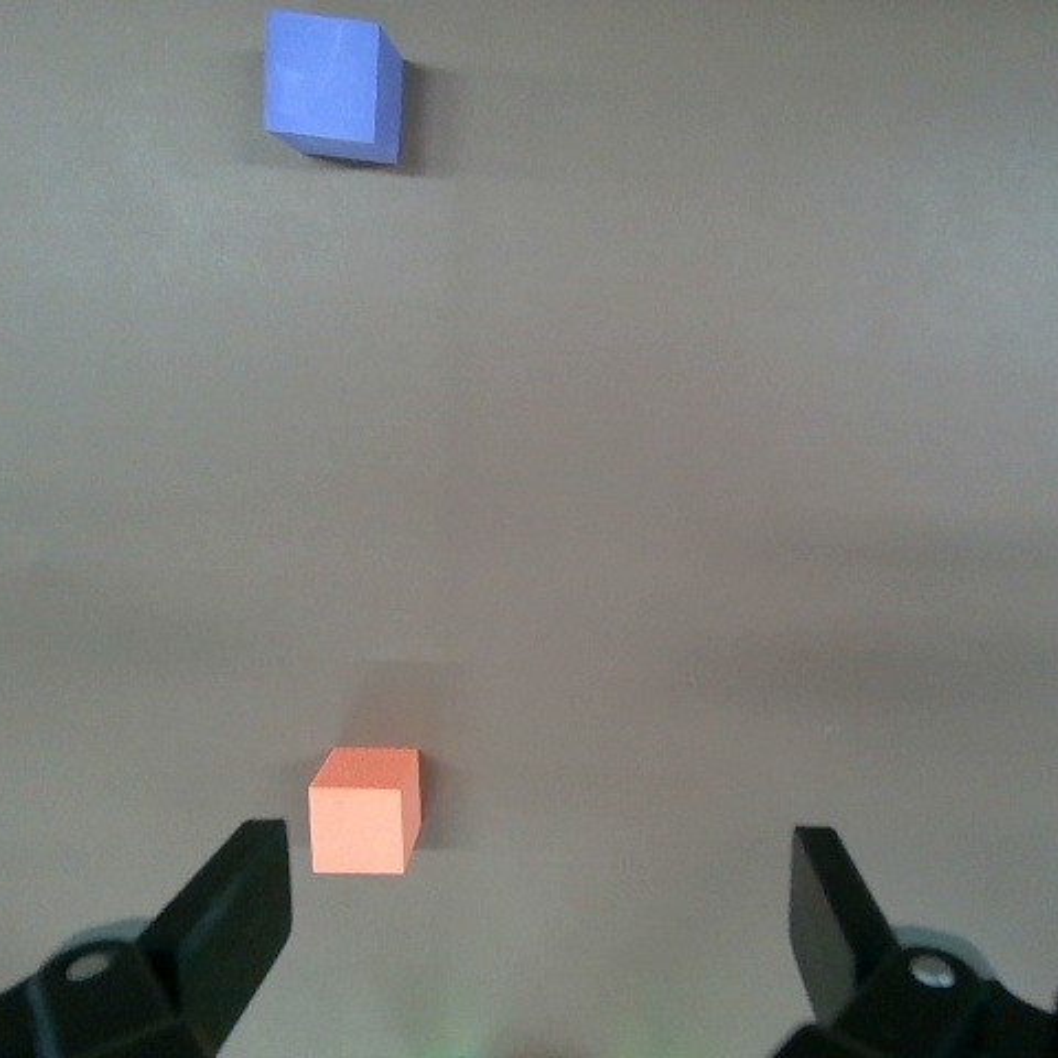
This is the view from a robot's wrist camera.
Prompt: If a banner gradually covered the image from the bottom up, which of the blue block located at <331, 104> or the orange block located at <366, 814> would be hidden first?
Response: The orange block.

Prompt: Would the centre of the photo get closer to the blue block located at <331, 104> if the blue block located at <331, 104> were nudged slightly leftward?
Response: No.

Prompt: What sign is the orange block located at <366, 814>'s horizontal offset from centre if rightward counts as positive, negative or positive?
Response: Negative.

